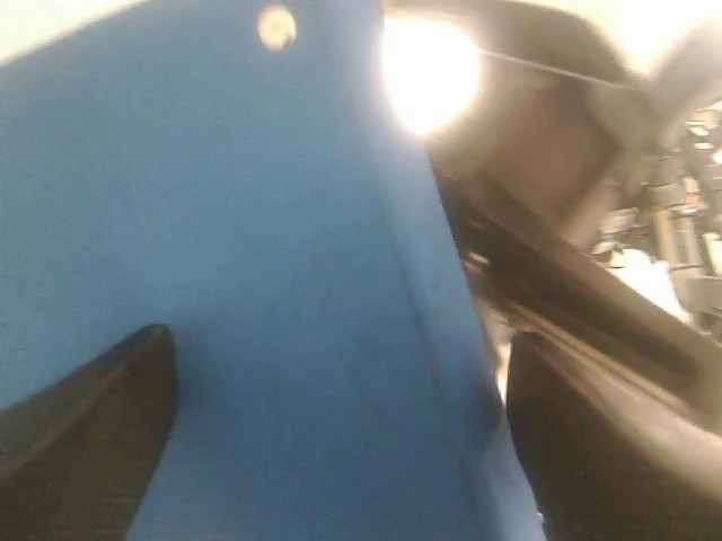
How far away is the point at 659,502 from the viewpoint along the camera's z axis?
7.1 cm

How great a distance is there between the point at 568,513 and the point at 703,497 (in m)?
0.038

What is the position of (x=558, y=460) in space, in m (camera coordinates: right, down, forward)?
(0.036, 0.039, 0.101)

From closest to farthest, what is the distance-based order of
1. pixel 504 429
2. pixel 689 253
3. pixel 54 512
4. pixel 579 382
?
pixel 54 512
pixel 579 382
pixel 504 429
pixel 689 253

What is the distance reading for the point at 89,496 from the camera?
83mm

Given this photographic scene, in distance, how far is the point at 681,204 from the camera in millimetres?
818

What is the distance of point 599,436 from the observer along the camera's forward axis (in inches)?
3.43

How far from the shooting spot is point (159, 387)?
0.356 ft

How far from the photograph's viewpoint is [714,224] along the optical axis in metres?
0.798

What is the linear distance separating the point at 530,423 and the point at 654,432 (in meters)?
0.034

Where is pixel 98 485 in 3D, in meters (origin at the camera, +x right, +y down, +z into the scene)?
(-0.040, 0.037, 0.086)

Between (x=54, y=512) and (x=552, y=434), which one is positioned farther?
(x=552, y=434)

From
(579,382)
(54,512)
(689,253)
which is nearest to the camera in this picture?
(54,512)

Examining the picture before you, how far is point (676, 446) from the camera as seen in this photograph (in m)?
0.076

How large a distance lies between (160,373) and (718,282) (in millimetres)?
792

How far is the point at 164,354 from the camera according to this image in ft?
0.360

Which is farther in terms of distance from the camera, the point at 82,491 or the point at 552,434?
the point at 552,434

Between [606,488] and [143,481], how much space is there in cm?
8.0

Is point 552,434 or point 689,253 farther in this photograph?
point 689,253

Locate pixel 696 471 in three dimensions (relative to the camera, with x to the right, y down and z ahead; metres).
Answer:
(0.041, 0.028, 0.068)

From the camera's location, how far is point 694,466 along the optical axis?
0.229 feet

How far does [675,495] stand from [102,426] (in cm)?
8.0

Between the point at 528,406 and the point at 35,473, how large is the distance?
8.7 cm
